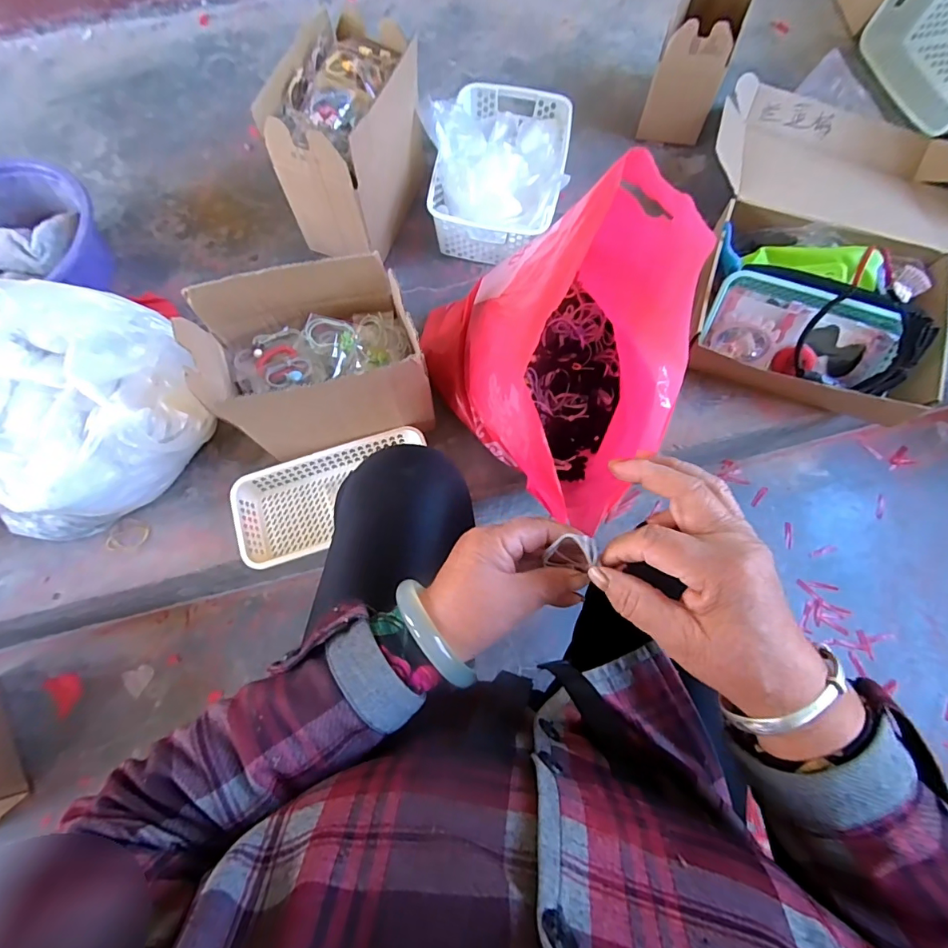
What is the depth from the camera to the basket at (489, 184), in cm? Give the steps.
Edges: (493, 83), (493, 265)
True size parallel to the image plane ≈ 29.6 cm
Apparent size = 265 - 83 = 182 px
Focal length ≈ 470 px
Distance from the camera = focal length * true size / apparent size = 470 * 29.6 / 182 = 76.4 cm
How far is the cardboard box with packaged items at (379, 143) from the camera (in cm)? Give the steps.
Edges: (342, 14), (340, 255)
True size parallel to the image plane ≈ 36.7 cm
Apparent size = sqrt((342 - 340)^2 + (255 - 14)^2) = 241 px
Distance from the camera = focal length * true size / apparent size = 470 * 36.7 / 241 = 71.6 cm
